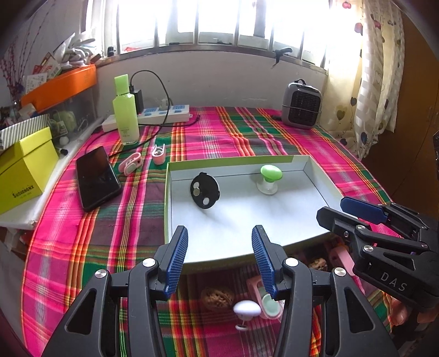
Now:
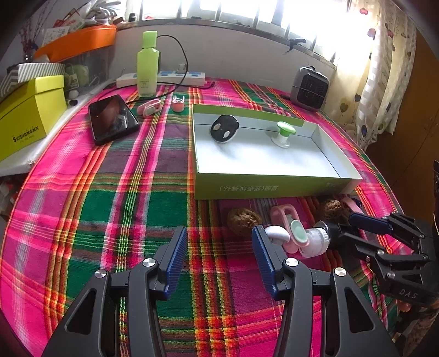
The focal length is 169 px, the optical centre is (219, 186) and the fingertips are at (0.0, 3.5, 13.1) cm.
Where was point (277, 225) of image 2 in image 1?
[250, 300]
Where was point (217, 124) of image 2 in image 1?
[196, 184]
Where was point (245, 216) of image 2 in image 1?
[214, 298]
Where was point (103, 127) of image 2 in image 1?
[89, 192]
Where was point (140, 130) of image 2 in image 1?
[123, 193]
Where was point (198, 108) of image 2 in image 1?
[175, 164]
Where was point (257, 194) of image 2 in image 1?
[232, 266]
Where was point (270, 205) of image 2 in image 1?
[249, 272]
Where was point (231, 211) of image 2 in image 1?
[204, 291]
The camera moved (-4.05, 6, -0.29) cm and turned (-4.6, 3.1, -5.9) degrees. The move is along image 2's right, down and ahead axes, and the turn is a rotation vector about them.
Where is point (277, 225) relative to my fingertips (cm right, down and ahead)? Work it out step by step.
Same point in image 1: (250, 300)
Lens distortion: too large to triangulate
Estimated depth ≈ 14.7 cm
Right of the camera ≈ 5.4 cm
Down from the camera ≈ 3.6 cm
From the fingertips = (right, down, depth) − fingertips = (5.4, 3.6, 14.7) − (0.0, 3.5, 13.1) = (5.4, 0.1, 1.6) cm
Between the fingers? no
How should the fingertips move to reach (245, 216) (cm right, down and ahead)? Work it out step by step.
Same point in image 1: (214, 298)
Lens distortion: too large to triangulate
Estimated depth ≈ 13.2 cm
Right of the camera = (x − centre x) × depth / focal length = (245 − 219) × 13.2 / 169 = 2.0 cm
Down from the camera = (y − centre y) × depth / focal length = (216 − 186) × 13.2 / 169 = 2.3 cm
From the fingertips = (right, down, depth) − fingertips = (2.0, 2.3, 13.2) − (0.0, 3.5, 13.1) = (2.0, -1.2, 0.1) cm
Between the fingers? maybe
